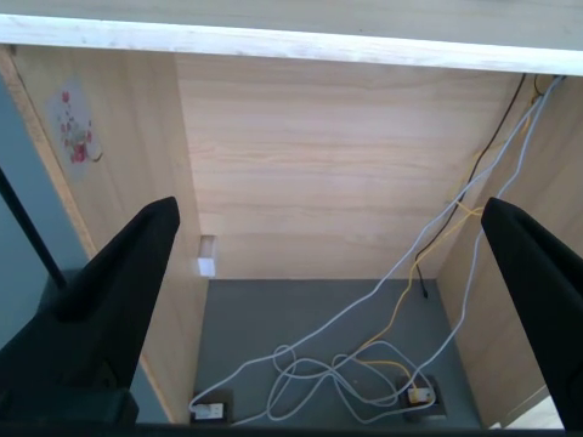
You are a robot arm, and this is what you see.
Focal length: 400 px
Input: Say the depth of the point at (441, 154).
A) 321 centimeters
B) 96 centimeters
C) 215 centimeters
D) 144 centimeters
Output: B
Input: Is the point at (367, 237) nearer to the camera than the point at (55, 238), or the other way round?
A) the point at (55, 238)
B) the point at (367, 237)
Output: B
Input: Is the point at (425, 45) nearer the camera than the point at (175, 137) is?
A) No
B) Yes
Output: B
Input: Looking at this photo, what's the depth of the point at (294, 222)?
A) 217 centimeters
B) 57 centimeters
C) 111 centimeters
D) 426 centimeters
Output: C
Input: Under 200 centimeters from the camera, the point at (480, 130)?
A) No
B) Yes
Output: B
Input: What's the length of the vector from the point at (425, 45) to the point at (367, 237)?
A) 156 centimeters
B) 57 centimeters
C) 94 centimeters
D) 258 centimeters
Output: C
